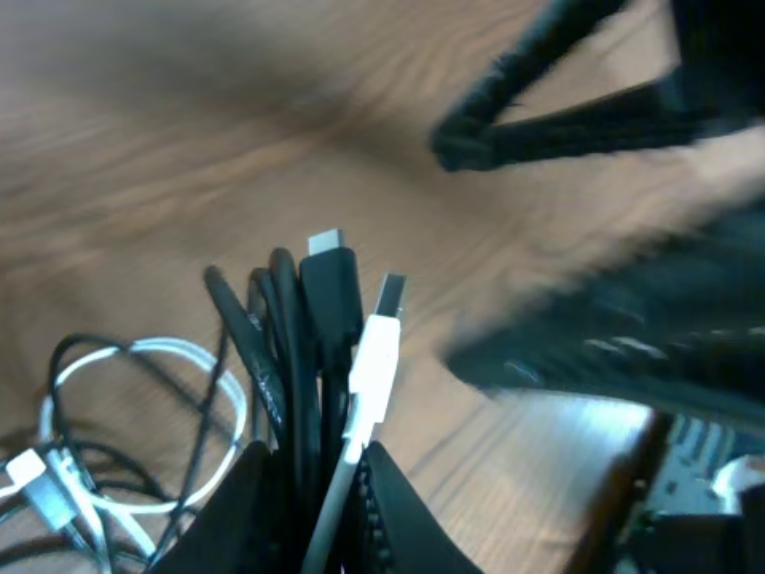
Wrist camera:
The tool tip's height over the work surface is 22.2 cm.
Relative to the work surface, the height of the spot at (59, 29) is 0.0 cm.
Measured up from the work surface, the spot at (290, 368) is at 23.2 cm.
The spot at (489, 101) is 24.2 cm above the work surface.
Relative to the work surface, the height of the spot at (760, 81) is 27.9 cm.
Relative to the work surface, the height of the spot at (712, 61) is 27.6 cm.
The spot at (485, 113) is 23.9 cm above the work surface.
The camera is 31.4 cm above the work surface.
